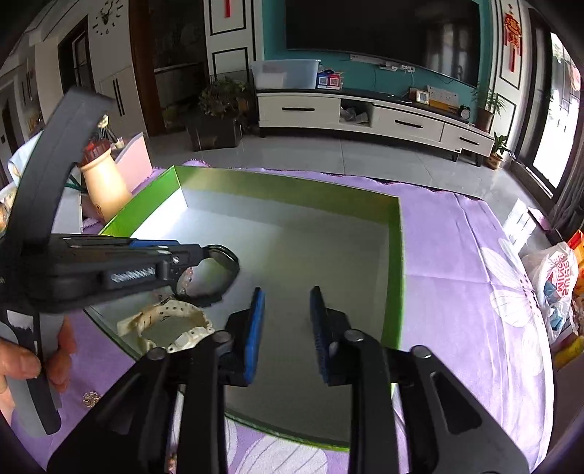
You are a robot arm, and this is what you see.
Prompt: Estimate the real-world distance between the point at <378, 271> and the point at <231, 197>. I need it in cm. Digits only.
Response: 18.8

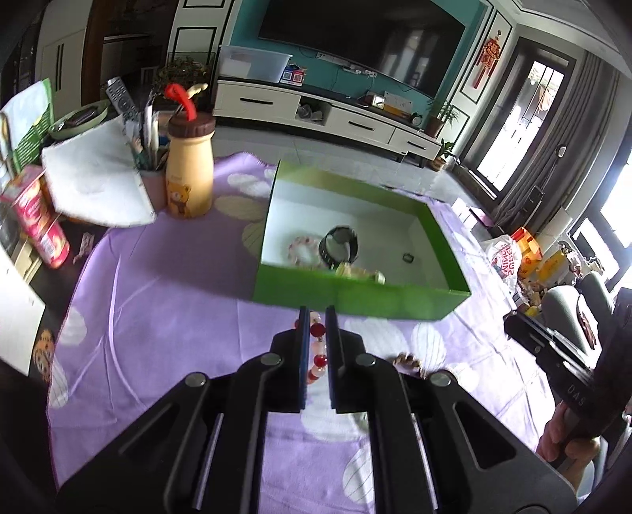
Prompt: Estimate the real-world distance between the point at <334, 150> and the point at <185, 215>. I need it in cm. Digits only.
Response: 167.4

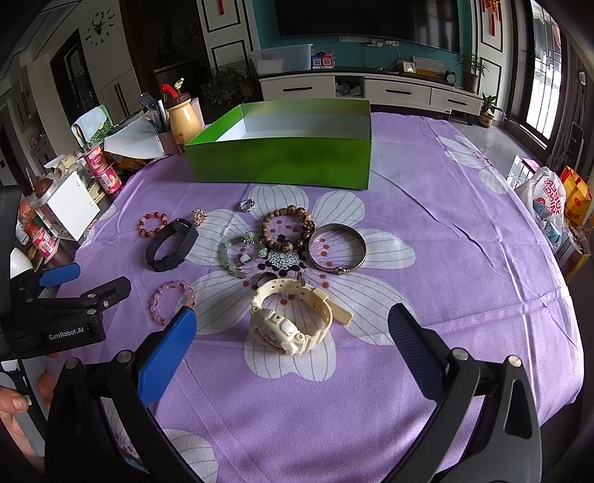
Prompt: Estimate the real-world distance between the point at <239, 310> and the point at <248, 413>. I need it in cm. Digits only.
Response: 9.5

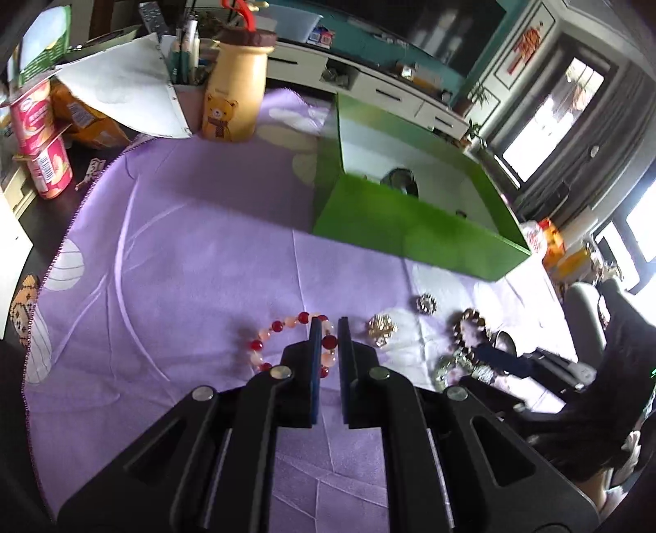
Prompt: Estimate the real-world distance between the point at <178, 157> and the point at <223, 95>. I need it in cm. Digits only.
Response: 8.3

